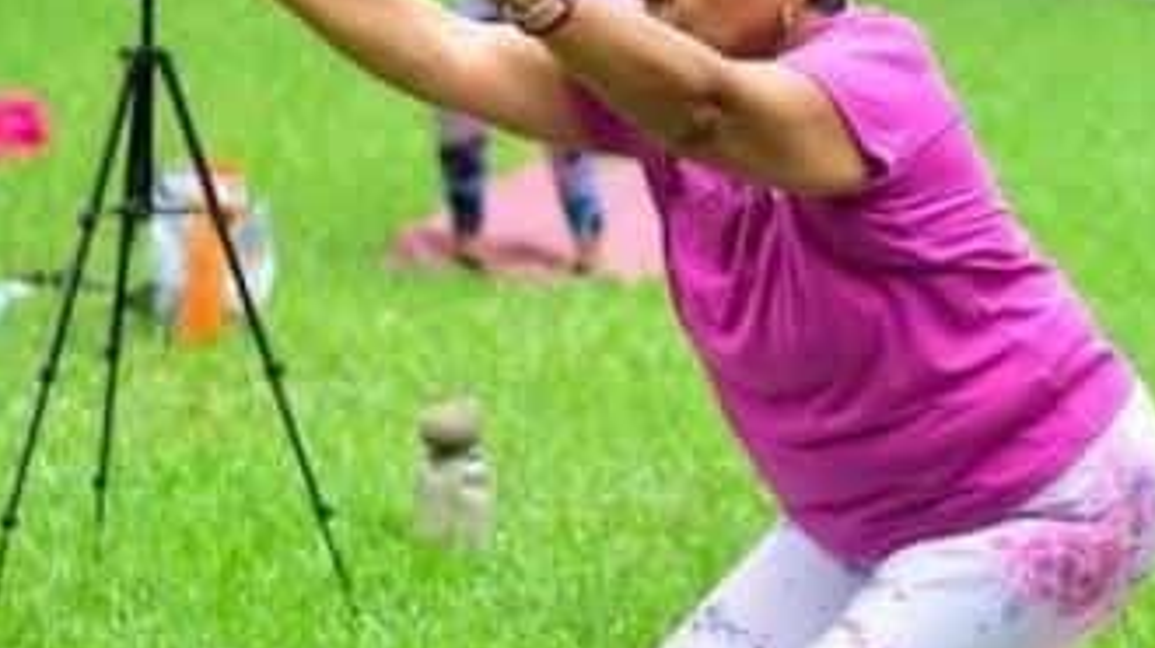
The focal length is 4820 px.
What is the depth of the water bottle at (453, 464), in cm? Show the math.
Opposite edges: (456, 398), (456, 545)
Actual size ≈ 25.7 cm
Size in the image = 545 - 398 = 147 px
Depth = focal length × actual size / size in the image = 4820 × 25.7 / 147 = 842.7 cm
